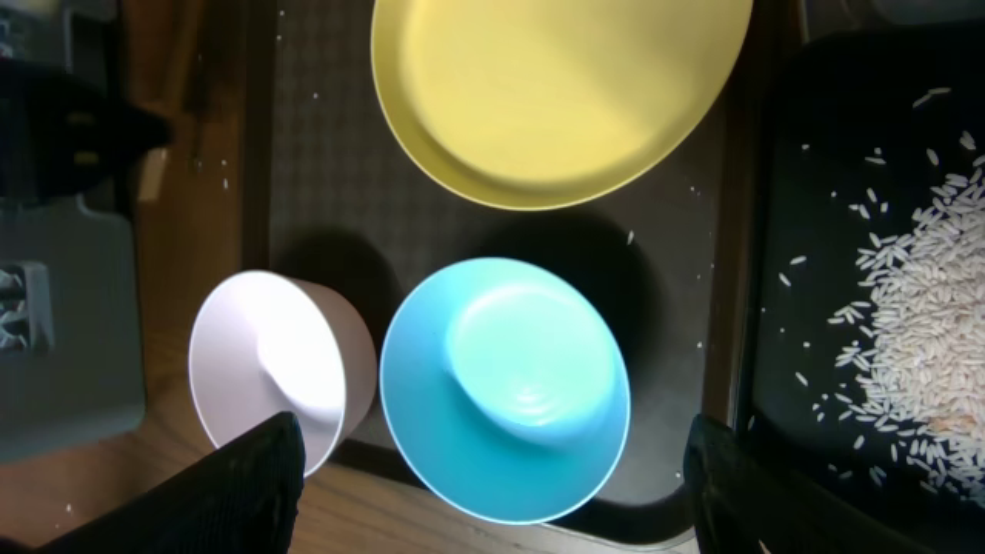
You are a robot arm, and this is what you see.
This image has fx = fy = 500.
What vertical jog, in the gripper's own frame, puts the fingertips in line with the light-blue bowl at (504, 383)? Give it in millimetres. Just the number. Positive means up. -94
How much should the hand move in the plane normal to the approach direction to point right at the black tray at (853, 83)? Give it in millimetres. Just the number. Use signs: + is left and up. (-152, 58)
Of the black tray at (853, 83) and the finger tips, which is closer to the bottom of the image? the finger tips
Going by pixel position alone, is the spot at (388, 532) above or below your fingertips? below
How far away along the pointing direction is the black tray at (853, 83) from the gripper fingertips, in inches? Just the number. 5.9
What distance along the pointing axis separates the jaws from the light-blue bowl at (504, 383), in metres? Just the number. 0.149
